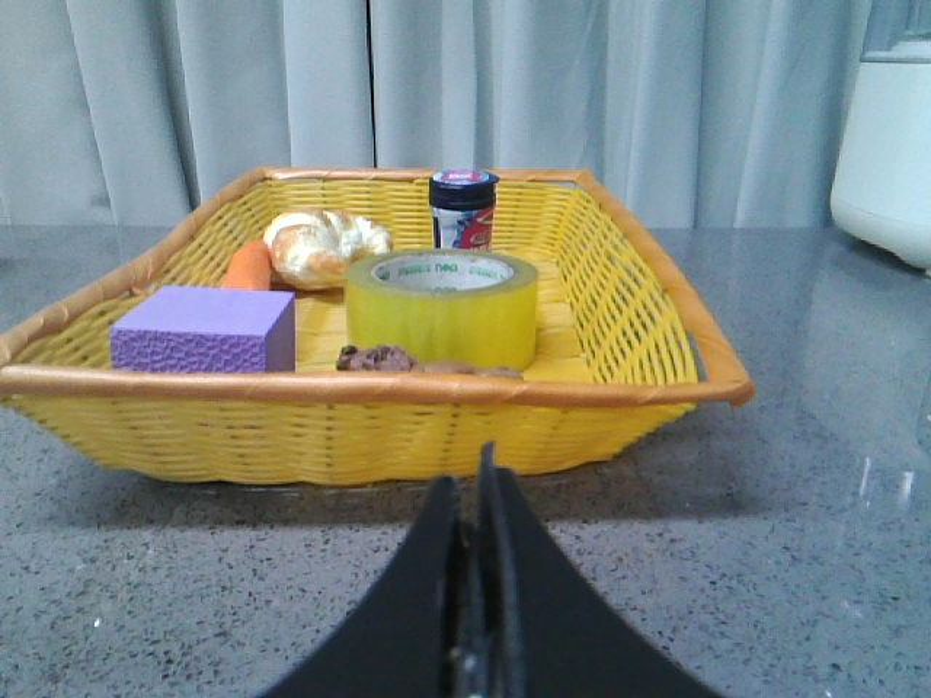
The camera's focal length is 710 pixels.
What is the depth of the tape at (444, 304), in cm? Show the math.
Real span ≈ 10.3 cm
Edges: (346, 300), (534, 312)
Apparent span = √((534 − 346)² + (312 − 300)²) = 188 px
Distance = focal length × real span ÷ apparent span = 710 × 10.3 ÷ 188 = 38.9 cm
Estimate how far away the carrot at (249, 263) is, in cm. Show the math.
Real span ≈ 2.7 cm
Edges: (231, 262), (271, 265)
Apparent span = √((271 − 231)² + (265 − 262)²) = 40 px
Distance = focal length × real span ÷ apparent span = 710 × 2.7 ÷ 40 = 47.9 cm
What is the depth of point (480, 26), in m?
0.698
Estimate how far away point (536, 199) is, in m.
0.603
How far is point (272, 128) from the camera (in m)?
0.747
